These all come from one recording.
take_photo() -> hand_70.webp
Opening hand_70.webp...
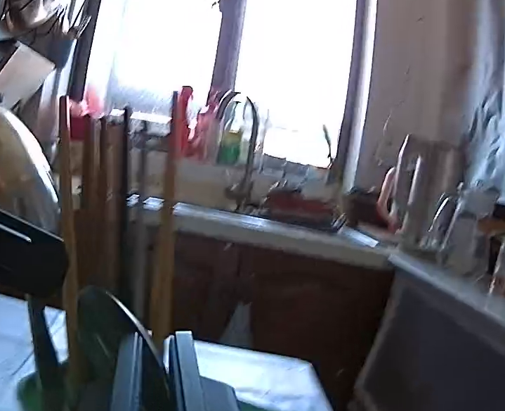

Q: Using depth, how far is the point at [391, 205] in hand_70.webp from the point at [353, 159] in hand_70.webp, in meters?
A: approx 0.36 meters
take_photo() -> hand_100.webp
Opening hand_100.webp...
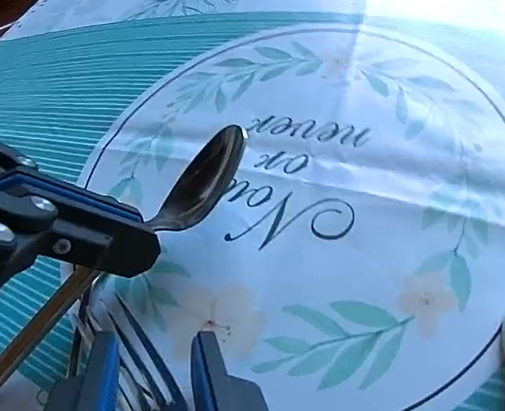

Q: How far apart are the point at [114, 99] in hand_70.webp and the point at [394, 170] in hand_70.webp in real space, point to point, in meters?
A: Best guess: 1.06 meters.
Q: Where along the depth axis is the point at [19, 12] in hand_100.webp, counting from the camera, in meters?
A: 0.49 meters or so.
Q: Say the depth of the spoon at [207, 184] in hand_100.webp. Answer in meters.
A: About 0.15 meters from the camera.
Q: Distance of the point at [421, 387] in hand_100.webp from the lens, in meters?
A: Depth: 0.11 meters.
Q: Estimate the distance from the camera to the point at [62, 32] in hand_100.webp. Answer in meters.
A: Close to 0.32 meters.
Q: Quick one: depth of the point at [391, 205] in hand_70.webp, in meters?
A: Roughly 1.29 meters.
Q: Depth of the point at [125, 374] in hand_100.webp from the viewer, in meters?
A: 0.14 meters or so.
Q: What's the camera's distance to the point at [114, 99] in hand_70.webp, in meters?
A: Somewhere near 1.59 meters.
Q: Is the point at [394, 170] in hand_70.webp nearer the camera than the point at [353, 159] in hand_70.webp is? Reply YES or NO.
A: YES
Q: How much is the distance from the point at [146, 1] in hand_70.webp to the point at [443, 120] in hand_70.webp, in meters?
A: ~1.23 meters
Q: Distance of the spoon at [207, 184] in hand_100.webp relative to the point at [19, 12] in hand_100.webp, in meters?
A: My estimate is 0.52 meters.
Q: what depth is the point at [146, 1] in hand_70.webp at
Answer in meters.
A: That's 1.58 meters.
